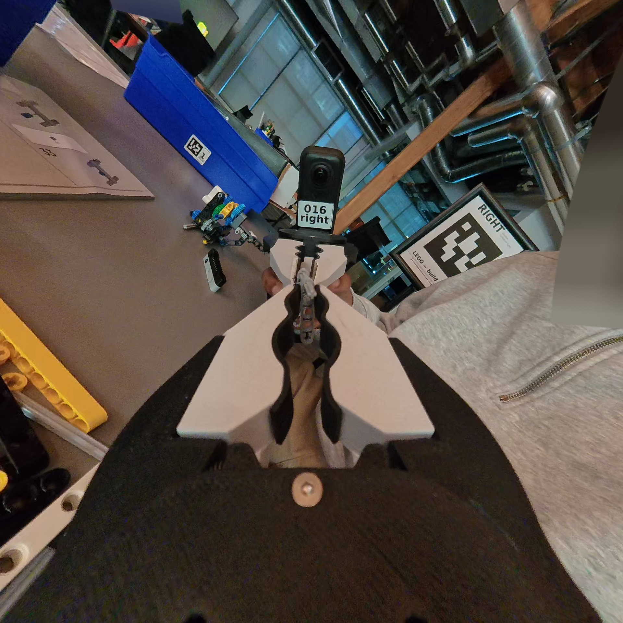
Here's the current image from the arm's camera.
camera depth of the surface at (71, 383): 4.1 inches
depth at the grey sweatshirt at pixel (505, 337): 10.9 inches
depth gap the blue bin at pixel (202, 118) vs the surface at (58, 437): 13.9 inches
